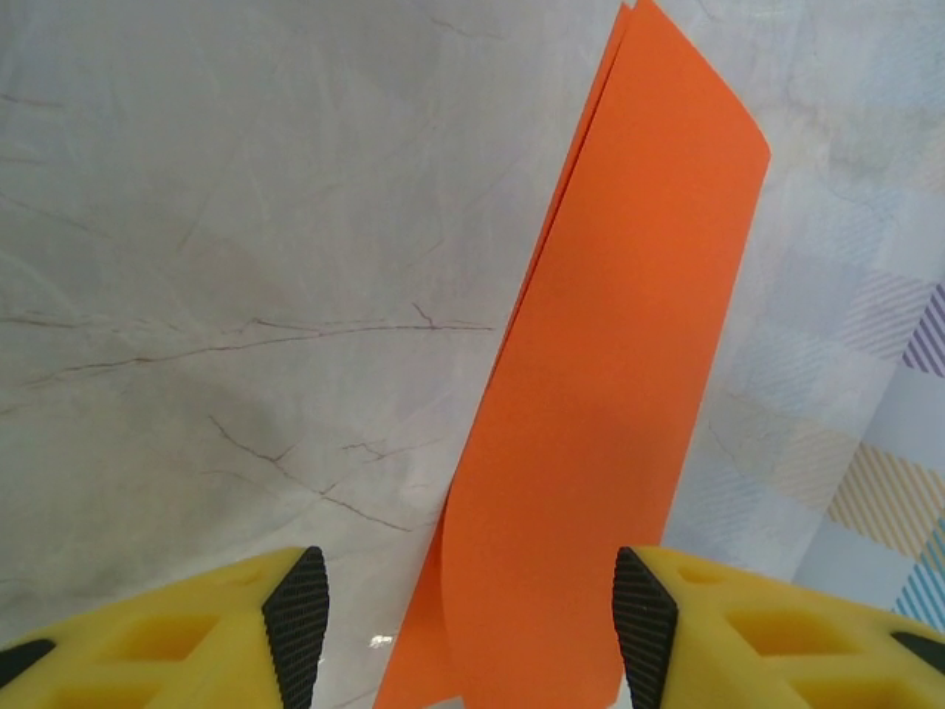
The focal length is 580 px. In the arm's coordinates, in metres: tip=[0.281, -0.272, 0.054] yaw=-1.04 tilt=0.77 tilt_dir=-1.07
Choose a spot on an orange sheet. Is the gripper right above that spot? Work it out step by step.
Orange sheet: at (582, 429)
Where the gripper would land: (341, 474)
Gap right in the picture ≈ 0.079 m
Gap up in the picture ≈ -0.024 m, ignoring height (the point only appears above the landing spot because of the viewpoint)
Picture right, in the arm's axes = (cos(yaw), sin(yaw)) = (cos(-1.04), sin(-1.04)) = (0.506, -0.862)
Picture up, in the arm's axes = (-sin(yaw), cos(yaw)) = (0.862, 0.506)
Move = gap right * picture right + gap up * picture up = 0.079 * (0.506, -0.862) + (-0.024) * (0.862, 0.506) = (0.019, -0.080) m
Goal = tip + move = (0.281, -0.272) + (0.019, -0.080) = (0.300, -0.352) m
Length of the move = sqrt(0.019^2 + (-0.080)^2) = 0.082 m
Lined up (within 0.02 m)? 0.082 >= 0.02, so no
